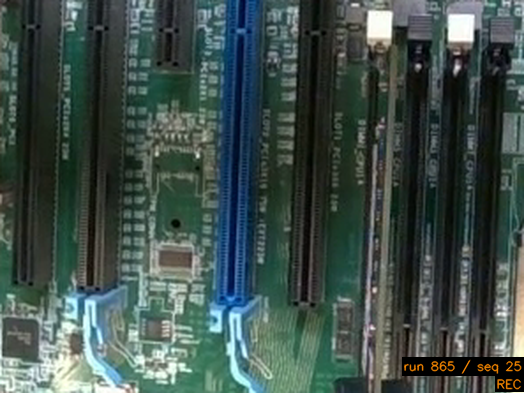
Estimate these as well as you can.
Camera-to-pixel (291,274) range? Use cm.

About 19.8 centimetres

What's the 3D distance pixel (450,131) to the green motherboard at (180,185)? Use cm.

About 7.9 centimetres

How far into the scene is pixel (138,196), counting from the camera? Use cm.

About 20.9 centimetres

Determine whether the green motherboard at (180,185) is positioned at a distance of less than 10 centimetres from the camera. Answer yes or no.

No

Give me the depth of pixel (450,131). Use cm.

About 18.6 centimetres

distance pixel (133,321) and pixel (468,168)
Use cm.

About 10.8 centimetres

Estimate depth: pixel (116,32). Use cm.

About 20.1 centimetres

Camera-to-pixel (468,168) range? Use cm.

About 18.8 centimetres

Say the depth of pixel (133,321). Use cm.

About 21.3 centimetres

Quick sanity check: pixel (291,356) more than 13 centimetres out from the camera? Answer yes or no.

Yes

